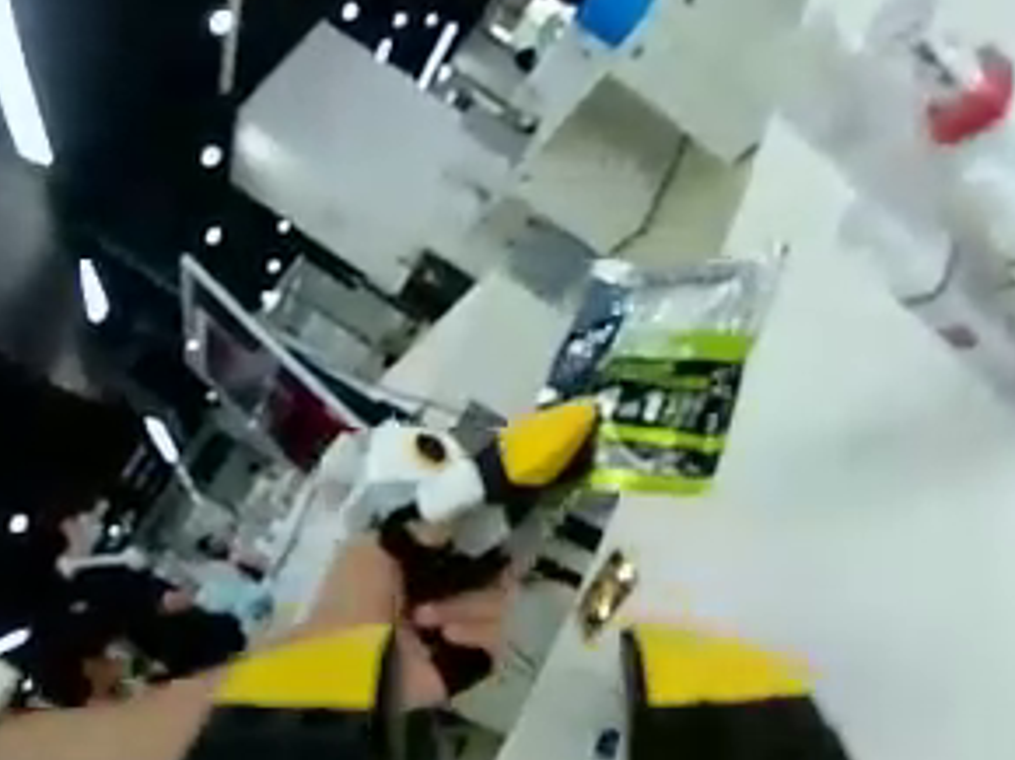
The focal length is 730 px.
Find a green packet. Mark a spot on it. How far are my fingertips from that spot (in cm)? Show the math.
Where the fingertips would meet: at (574, 605), depth ≈ 12.8 cm
Green packet: at (659, 341), depth ≈ 32.2 cm
Forward = object depth - fingertip depth = 32.2 - 12.8 = 19.4 cm
Right of the fingertips ≈ 5.4 cm
Down from the fingertips ≈ -4.0 cm
Total distance = √(forward² + right² + down²) = √(19.4² + 5.4² + (-4.0)²) = 20.5 cm
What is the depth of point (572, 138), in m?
3.863
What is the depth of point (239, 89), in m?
4.710
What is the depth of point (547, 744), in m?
0.450
